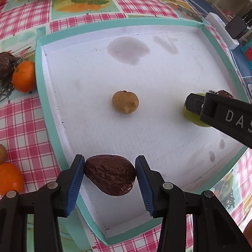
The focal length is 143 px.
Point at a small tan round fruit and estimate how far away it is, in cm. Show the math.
Location: (125, 102)
Edges: (111, 99), (138, 105)
Span in the image = √((138 − 111)² + (105 − 99)²) = 28 px
Real span ≈ 2.8 cm
Distance from the camera = focal length × real span / span in the image = 143 × 2.8 / 28 = 14.3 cm
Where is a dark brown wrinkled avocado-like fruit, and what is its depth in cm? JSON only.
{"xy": [110, 178], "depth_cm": 10.2}
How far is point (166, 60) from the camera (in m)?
0.18
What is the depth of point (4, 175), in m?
0.10
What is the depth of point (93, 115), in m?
0.15
